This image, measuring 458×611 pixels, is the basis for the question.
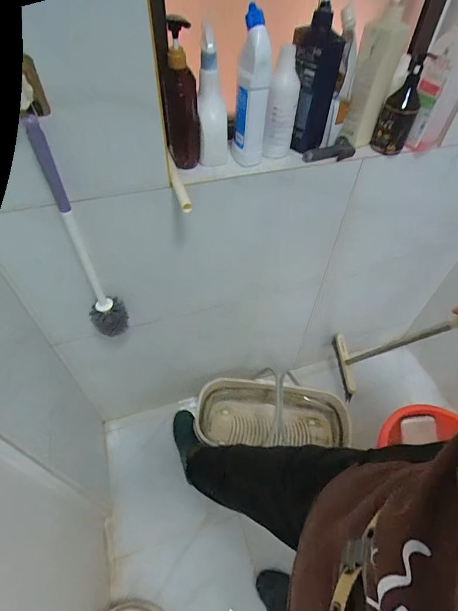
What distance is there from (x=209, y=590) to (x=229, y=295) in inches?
37.03

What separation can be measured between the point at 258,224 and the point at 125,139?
1.478 feet

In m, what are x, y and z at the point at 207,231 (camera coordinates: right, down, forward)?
(-0.063, -0.211, 0.978)

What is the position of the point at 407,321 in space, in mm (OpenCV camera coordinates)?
(722, 63, 1388)

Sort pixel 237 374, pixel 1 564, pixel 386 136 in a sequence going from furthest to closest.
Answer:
pixel 237 374 → pixel 1 564 → pixel 386 136

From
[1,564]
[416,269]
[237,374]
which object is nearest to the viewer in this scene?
[1,564]

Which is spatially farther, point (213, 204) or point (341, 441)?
point (341, 441)

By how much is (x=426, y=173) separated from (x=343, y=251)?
0.999 ft

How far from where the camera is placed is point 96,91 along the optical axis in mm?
523

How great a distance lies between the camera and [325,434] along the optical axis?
1.276 meters

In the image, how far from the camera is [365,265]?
117.9 centimetres

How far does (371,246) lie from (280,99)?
2.000ft

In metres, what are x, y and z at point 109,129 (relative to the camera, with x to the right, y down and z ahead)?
(-0.201, -0.295, 0.577)

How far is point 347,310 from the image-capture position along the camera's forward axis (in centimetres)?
132.7

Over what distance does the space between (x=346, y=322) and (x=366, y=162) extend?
2.363 feet

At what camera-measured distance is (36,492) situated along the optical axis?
1.023 meters

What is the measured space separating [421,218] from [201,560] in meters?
1.312

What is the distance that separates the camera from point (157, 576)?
3.432 ft

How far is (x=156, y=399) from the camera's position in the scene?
54.45 inches

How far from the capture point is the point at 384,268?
3.956ft

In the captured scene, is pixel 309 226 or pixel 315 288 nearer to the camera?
pixel 309 226

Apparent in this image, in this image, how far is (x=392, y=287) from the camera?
4.163 ft

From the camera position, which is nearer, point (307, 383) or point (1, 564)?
point (1, 564)
